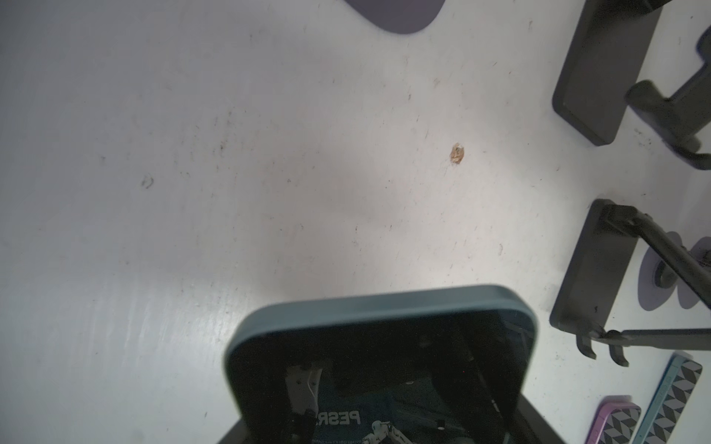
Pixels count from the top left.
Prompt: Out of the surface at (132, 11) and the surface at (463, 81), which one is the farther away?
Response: Looks like the surface at (463, 81).

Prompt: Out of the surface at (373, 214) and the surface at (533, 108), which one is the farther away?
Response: Looks like the surface at (533, 108).

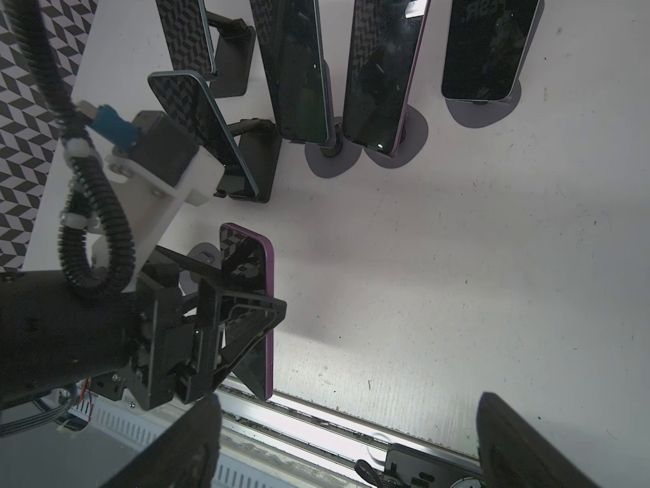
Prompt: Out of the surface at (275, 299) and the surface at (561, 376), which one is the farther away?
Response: Looks like the surface at (561, 376).

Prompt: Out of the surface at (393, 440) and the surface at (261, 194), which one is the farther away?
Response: Looks like the surface at (261, 194).

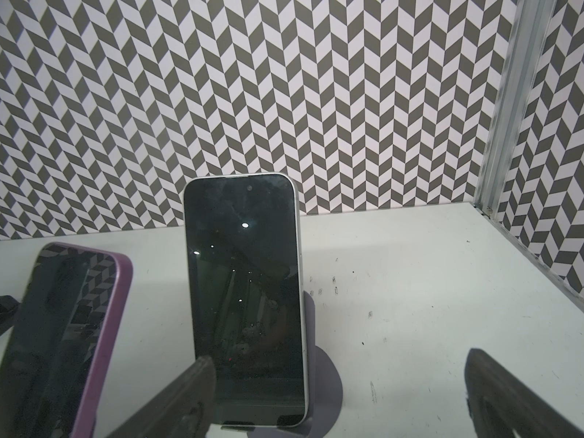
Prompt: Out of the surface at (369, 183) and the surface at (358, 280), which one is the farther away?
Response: Looks like the surface at (369, 183).

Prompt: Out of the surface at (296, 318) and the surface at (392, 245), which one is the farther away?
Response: Looks like the surface at (392, 245).

